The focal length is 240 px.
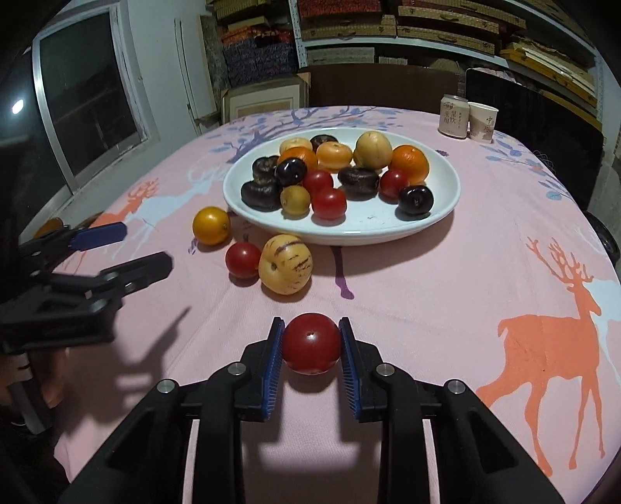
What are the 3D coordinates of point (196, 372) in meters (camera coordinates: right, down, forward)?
(-0.077, 0.072, 0.134)

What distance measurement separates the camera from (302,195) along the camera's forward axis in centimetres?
20.9

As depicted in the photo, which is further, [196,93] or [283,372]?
[196,93]

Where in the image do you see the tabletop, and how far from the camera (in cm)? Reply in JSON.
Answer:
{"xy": [427, 295], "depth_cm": 15.6}

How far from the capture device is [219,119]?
1399 millimetres

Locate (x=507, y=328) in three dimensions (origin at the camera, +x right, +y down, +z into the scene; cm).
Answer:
(14.0, 4.6, 12.4)

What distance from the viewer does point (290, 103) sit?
1158mm

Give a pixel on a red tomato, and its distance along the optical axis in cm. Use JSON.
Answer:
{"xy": [311, 343], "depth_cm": 10.1}

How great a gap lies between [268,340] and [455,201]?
0.180 metres

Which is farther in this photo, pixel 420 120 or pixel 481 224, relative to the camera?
pixel 420 120

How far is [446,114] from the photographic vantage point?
35.5 centimetres

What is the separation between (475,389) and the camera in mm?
104

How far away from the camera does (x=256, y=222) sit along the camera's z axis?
6.83 inches

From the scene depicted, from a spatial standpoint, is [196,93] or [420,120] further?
[196,93]

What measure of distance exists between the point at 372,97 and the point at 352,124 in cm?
86.3

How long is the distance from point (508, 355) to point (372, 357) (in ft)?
0.377

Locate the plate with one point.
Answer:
[373, 229]

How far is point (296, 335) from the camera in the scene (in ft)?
0.341

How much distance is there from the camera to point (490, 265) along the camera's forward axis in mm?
163

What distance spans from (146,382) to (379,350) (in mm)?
166
